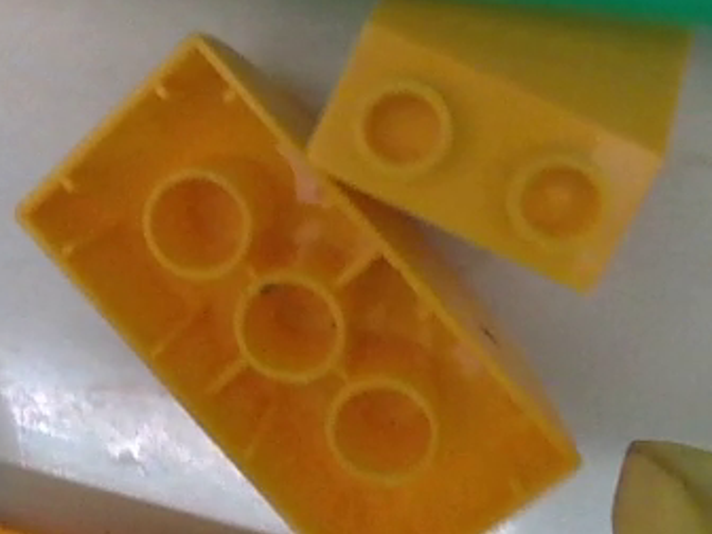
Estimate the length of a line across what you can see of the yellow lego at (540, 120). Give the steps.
True span ≈ 3.0 cm
Endpoints: (359, 41), (656, 171)
Apparent span = √((656 - 359)² + (171 - 41)²) = 324 px
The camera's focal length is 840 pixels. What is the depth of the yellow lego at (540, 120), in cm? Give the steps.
Depth = focal length × true span / apparent span = 840 × 3.0 / 324 = 7.8 cm
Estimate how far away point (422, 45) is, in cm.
8.0
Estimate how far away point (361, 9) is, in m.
0.11
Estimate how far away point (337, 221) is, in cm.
9.4
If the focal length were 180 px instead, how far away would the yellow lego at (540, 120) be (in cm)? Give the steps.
Depth = focal length × true span / apparent span = 180 × 3.0 / 324 = 1.7 cm
